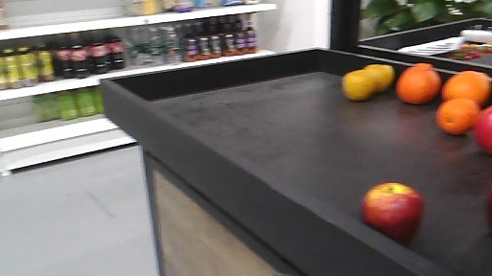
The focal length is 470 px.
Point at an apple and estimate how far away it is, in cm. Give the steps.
Position in the image: (392, 205)
Edges: (366, 195), (419, 222)
Size in pixels = √((419 - 366)² + (222 - 195)²) = 59 px
True size ≈ 7.0 cm
Distance = focal length × true size / size in pixels = 470 × 7.0 / 59 = 55.8 cm
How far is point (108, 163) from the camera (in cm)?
276.3
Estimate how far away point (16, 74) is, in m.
2.634
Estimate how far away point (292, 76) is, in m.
1.526
